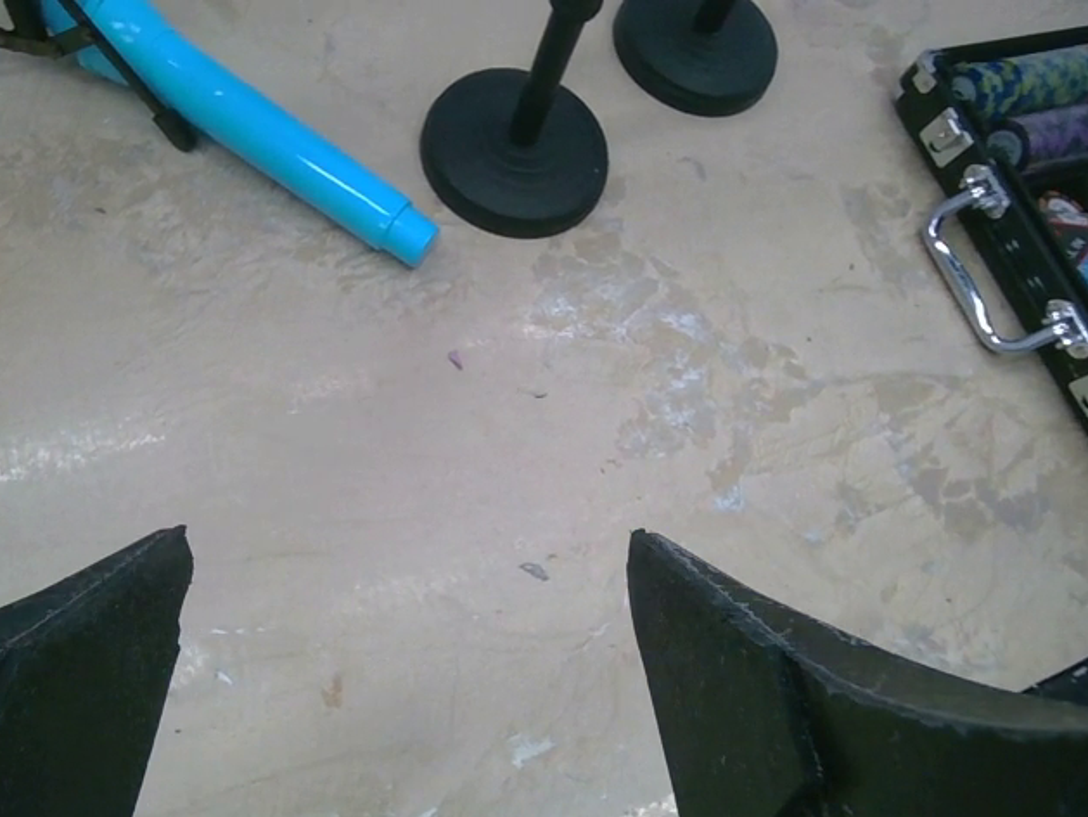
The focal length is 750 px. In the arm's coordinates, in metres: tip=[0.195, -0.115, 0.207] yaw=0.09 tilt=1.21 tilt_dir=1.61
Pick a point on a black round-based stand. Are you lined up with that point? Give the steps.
Black round-based stand: pixel (694, 44)
Where the gripper would land if lowered straight down: (362, 634)
Offset right in the image ≈ 0.190 m
Offset up in the image ≈ 0.361 m
Image right, in the arm's axes = (cos(yaw), sin(yaw)) = (cos(0.09), sin(0.09)) = (0.996, 0.090)
Image up, in the arm's axes = (-sin(yaw), cos(yaw)) = (-0.090, 0.996)
Move = offset right × image right + offset up × image up = 0.190 × (0.996, 0.090) + 0.361 × (-0.090, 0.996) = (0.157, 0.377) m
Goal = tip + move = (0.195, -0.115) + (0.157, 0.377) = (0.352, 0.262) m
Distance to move = √(0.157² + 0.377²) = 0.408 m
Lined up (within 0.02 m)? 0.408 ≥ 0.02, so no
